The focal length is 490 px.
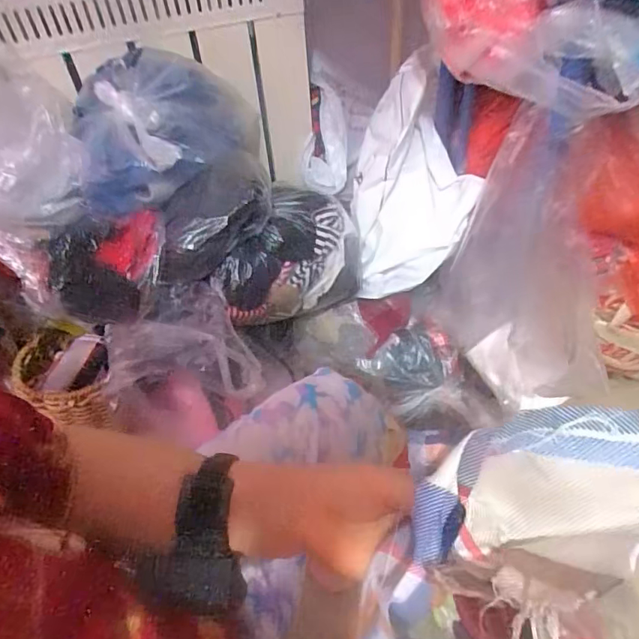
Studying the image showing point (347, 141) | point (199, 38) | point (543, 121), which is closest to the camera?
point (543, 121)

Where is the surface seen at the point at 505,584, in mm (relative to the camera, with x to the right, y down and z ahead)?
(91, 131, 241)

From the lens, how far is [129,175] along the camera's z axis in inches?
23.75

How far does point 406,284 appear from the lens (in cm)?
79.6

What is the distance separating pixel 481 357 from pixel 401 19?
51.9 cm

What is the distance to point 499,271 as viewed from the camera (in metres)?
0.709

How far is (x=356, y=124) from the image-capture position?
0.883 m

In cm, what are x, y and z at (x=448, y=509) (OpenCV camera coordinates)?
(7.3, 10.7, 27.6)

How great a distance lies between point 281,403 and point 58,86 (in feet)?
1.732

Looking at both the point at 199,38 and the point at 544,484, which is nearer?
the point at 544,484

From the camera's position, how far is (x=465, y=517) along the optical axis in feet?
0.921

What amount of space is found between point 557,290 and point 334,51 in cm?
51.9

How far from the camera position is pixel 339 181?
85.4cm

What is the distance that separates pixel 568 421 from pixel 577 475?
0.097 ft

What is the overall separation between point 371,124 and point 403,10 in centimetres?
18.7

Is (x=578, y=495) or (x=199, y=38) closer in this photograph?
(x=578, y=495)

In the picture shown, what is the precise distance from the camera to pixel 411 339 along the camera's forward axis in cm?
88.6

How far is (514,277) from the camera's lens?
0.688 m

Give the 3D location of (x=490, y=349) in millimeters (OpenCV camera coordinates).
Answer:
(269, 46, 768)

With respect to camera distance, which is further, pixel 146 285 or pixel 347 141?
pixel 347 141

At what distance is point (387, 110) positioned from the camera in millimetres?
812

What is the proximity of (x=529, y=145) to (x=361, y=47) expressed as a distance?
332 millimetres

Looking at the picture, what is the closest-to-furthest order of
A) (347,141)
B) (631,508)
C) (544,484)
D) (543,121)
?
(631,508), (544,484), (543,121), (347,141)
